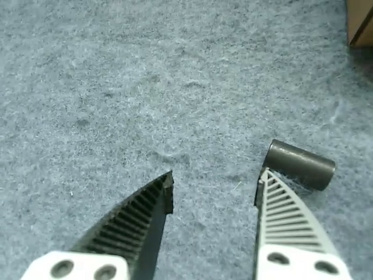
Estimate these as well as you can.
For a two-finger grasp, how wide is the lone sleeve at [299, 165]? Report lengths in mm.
The lone sleeve at [299, 165] is approximately 18 millimeters in width.

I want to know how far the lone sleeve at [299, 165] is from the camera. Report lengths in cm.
The camera is separated from the lone sleeve at [299, 165] by 14.1 centimeters.

